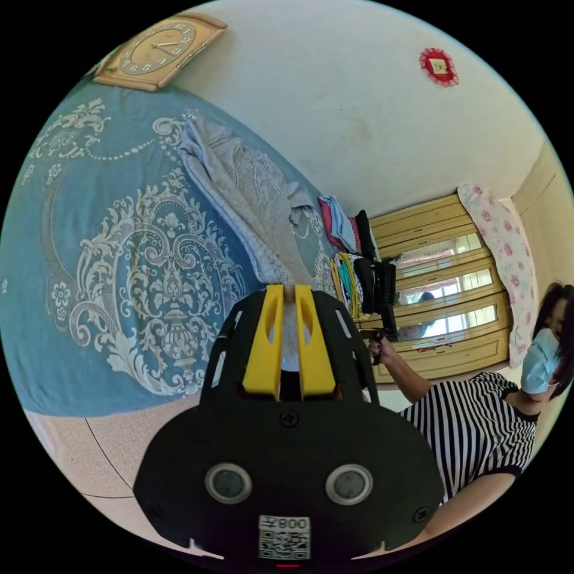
Q1. Less than 10 centimeters between the lens and point (203, 337)? Write 1 for yes and 0 for no.
A1. 0

Q2. How far back from the lens is point (325, 188)?
A2. ~95.3 centimeters

Q3. From this vantage point, how far off is point (399, 235)?
A3. ~128.2 centimeters

Q4. What's the depth to point (144, 324)?
A4. ~18.3 centimeters

Q5. I want to know how far point (166, 219) is from point (167, 193).
A5. ~5.6 centimeters

Q6. please estimate depth for point (167, 193)
A6. ~22.9 centimeters

